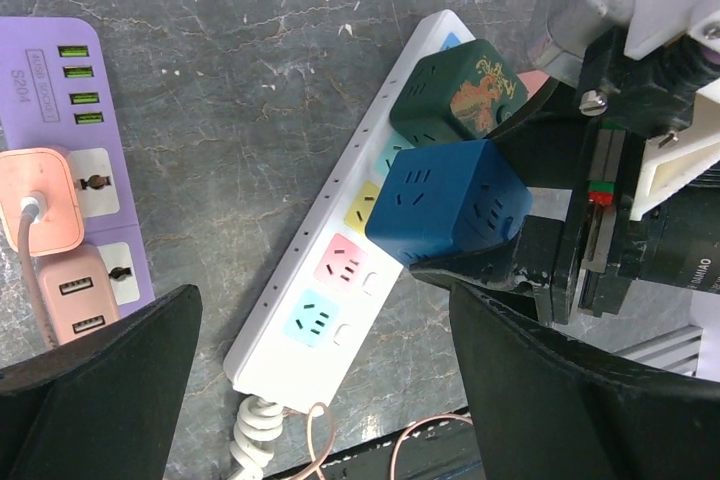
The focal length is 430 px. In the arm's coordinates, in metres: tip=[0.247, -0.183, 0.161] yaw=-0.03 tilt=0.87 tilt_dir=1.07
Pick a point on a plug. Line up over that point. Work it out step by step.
Plug: pixel (73, 275)
Where the gripper would land: (216, 243)
Offset right in the image ≈ -0.078 m
Offset up in the image ≈ 0.001 m
Image right, in the arm's axes = (cos(yaw), sin(yaw)) = (cos(-0.03), sin(-0.03)) = (1.000, -0.030)
Image up, in the arm's axes = (-sin(yaw), cos(yaw)) = (0.030, 1.000)
Move = offset right * image right + offset up * image up = -0.078 * (1.000, -0.030) + 0.001 * (0.030, 1.000) = (-0.078, 0.003) m
New position = tip + move = (0.247, -0.183) + (-0.078, 0.003) = (0.169, -0.180) m
Distance to move = sqrt((-0.078)^2 + 0.003^2) = 0.078 m
Lined up to begin with (within 0.02 m)? 0.078 >= 0.02, so no
